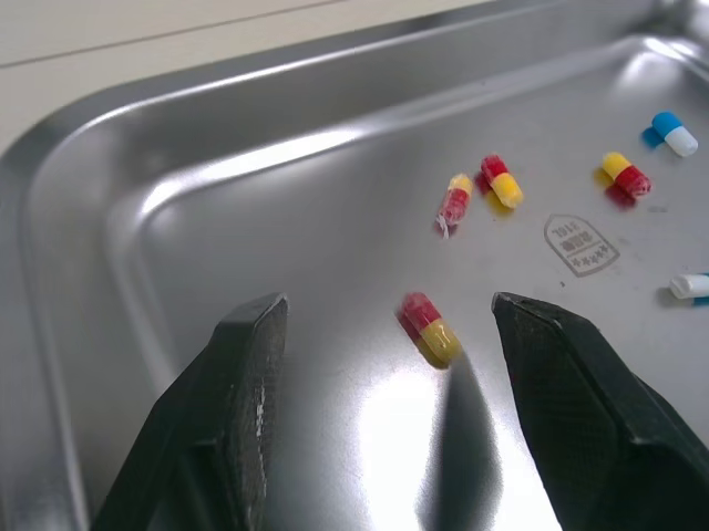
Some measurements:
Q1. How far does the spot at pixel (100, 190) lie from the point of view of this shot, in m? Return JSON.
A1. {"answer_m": 0.128}

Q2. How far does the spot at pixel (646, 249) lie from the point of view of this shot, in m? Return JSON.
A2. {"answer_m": 0.147}

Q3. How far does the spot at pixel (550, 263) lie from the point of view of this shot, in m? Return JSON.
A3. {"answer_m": 0.140}

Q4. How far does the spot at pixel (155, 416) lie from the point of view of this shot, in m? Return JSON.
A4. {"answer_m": 0.066}

